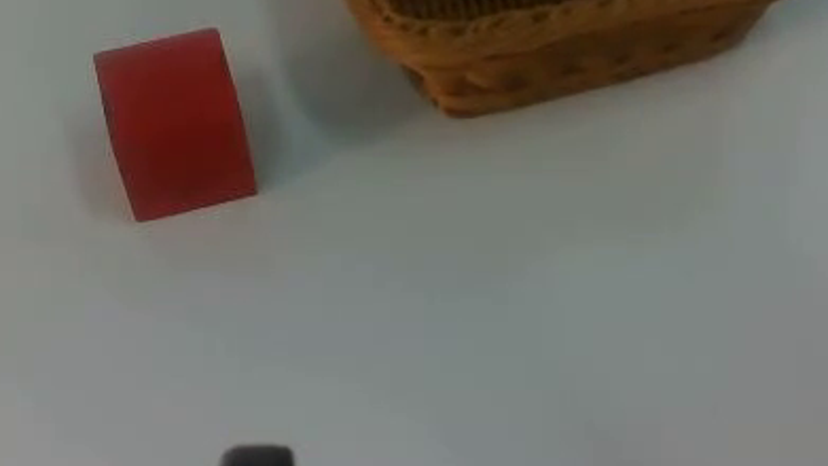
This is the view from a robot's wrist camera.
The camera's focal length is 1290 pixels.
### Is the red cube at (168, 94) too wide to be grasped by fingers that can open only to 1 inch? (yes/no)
yes

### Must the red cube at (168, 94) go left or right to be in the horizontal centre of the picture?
right

